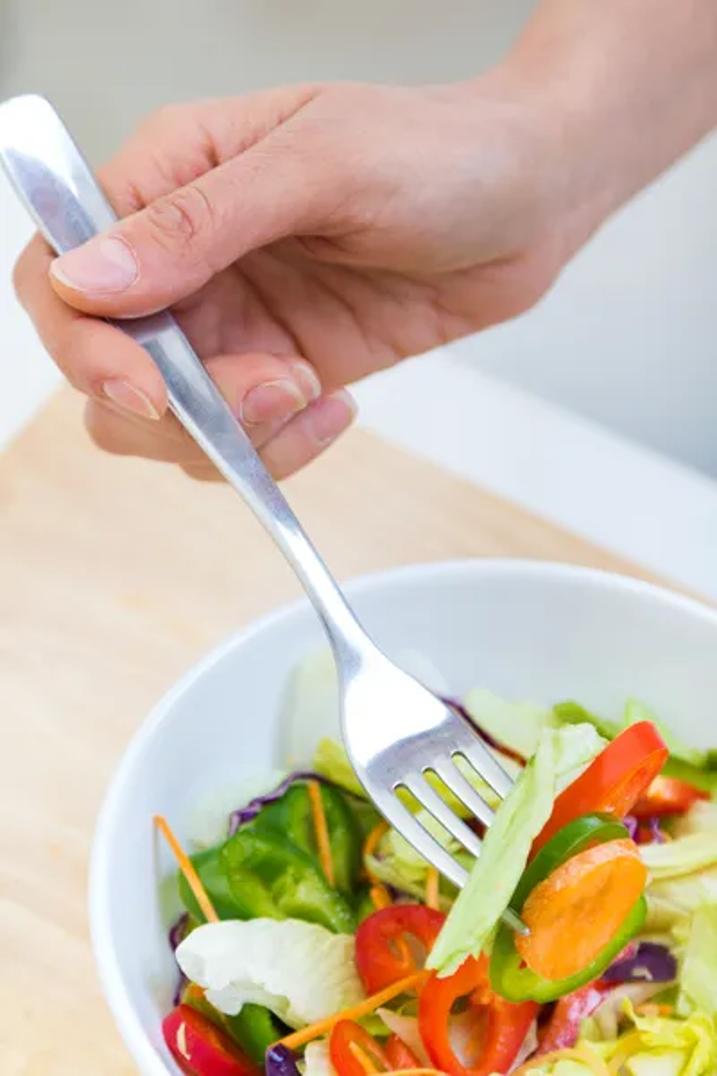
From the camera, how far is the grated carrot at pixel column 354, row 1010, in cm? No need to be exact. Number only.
43
